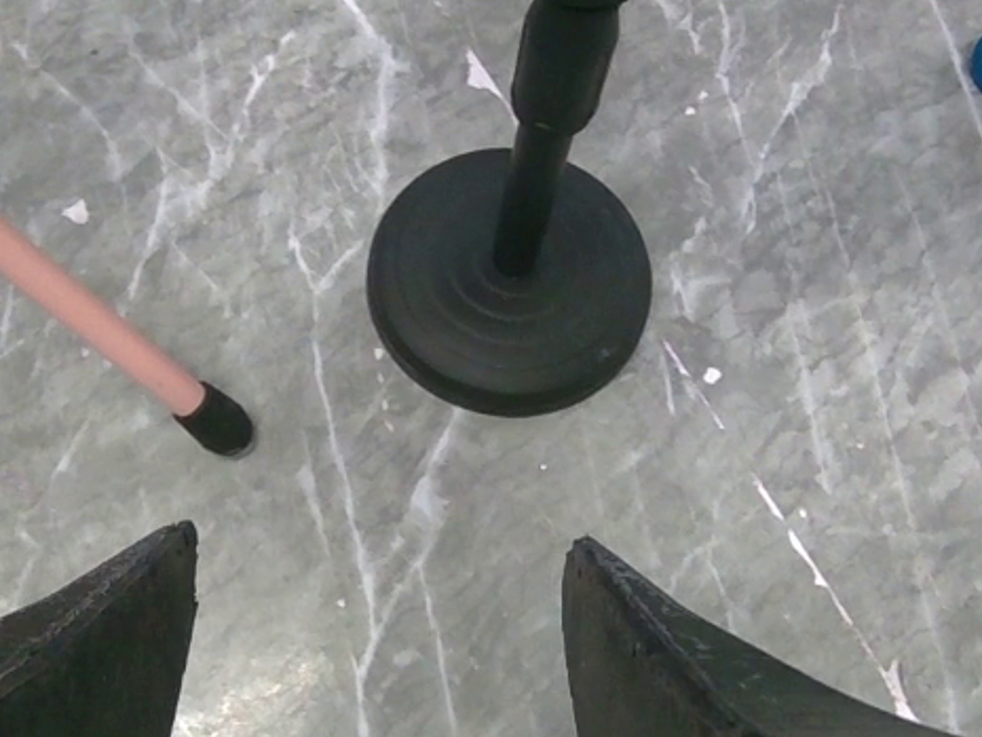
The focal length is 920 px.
i need the depth for the black round-based stand at (507,343)
From the lens, the black round-based stand at (507,343) is about 336 millimetres away.

What side-to-side motion aligns the claw with the black round-based stand at (507,343)?
To line the gripper up with the black round-based stand at (507,343), it needs to move 38 millimetres right.

